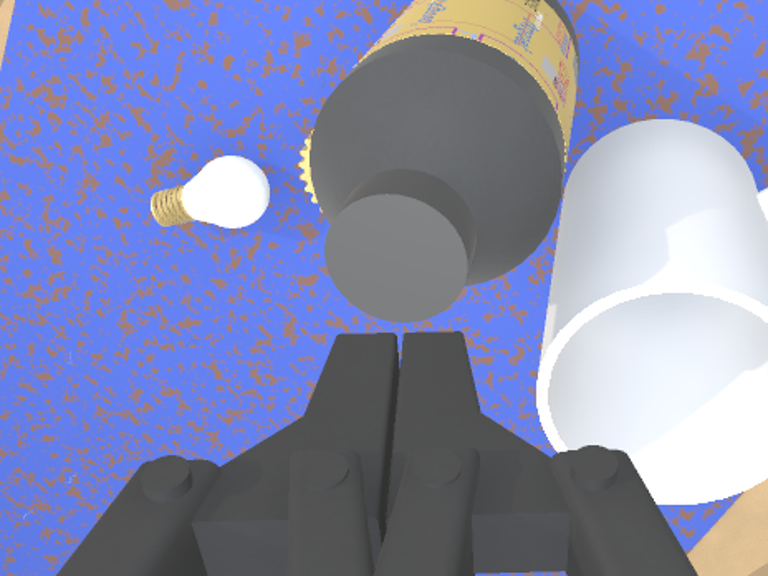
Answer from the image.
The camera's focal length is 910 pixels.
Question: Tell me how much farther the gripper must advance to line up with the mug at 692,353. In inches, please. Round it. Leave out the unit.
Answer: 6

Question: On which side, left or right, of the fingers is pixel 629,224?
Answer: right

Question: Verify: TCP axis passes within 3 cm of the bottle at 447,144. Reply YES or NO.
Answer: YES.

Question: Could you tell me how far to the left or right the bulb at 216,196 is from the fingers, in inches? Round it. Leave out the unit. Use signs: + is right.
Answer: -3

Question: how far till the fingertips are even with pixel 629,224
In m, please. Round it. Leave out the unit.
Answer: 0.12

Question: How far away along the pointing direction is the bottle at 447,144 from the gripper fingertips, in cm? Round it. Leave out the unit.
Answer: 9

